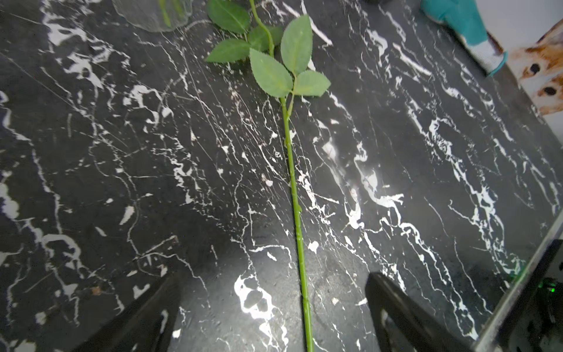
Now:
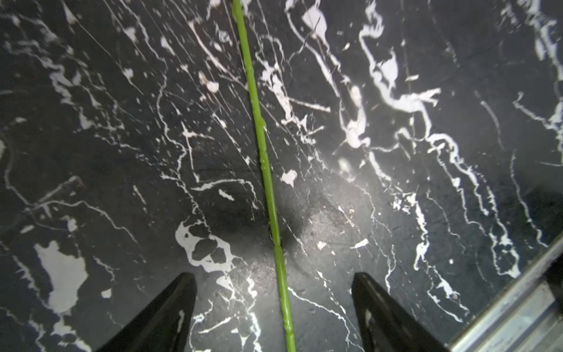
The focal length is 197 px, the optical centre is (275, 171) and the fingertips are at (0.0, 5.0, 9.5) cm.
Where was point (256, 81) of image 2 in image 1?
[295, 182]
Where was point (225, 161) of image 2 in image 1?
[273, 231]
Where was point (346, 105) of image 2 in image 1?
[348, 200]
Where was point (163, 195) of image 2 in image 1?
[230, 254]
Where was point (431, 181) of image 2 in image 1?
[405, 256]
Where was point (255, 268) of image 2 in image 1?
[288, 317]
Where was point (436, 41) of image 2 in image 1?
[397, 166]
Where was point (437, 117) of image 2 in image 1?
[404, 211]
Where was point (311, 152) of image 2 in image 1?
[327, 229]
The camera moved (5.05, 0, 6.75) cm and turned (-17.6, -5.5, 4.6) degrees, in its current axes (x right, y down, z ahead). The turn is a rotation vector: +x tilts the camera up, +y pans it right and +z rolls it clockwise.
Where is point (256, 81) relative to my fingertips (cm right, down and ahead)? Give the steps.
Match in image 1: (295, 182)
Lens distortion: small
Corrected for the turn = (295, 182) rotated by (17.6, 5.5, -4.6) degrees = (314, 118)
Disparity in x = 314 − 256 = 58 px
Pixels from centre = 314 − 275 = 39 px
Depth = (focal length × move right − pixels from centre × move ahead) ÷ disparity = (197 × 5.05 − 39 × 6.75) ÷ 58 = (994.85 − 263.25) ÷ 58 = 731.6 ÷ 58 = 12.6 cm
Right of the camera ≈ -1.2 cm
Down from the camera ≈ -5.4 cm
From the fingertips = (right, down, depth) − fingertips = (-1.2, -5.4, 12.6) − (0.0, 5.0, 9.5) = (-1.2, -10.4, 3.1) cm
Would the fingertips close on that exact spot? no
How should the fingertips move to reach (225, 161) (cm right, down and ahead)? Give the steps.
Match in image 1: (273, 231)
Lens distortion: small
Corrected for the turn = (273, 231) rotated by (17.6, 5.5, -4.6) degrees = (294, 168)
Disparity in x = 294 − 225 = 69 px
Pixels from centre = 294 − 275 = 19 px
Depth = (focal length × move right − pixels from centre × move ahead) ÷ disparity = (197 × 5.05 − 19 × 6.75) ÷ 69 = (994.85 − 128.25) ÷ 69 = 866.6 ÷ 69 = 12.6 cm
Right of the camera = (x − centre x) × depth ÷ focal length = (225 − 275) × 12.6 ÷ 197 = -3.2 cm
Down from the camera = (y − centre y) × depth ÷ focal length = (161 − 171) × 12.6 ÷ 197 = -0.6 cm
From the fingertips = (right, down, depth) − fingertips = (-3.2, -0.6, 12.6) − (0.0, 5.0, 9.5) = (-3.2, -5.6, 3.1) cm
Would the fingertips close on that exact spot? no
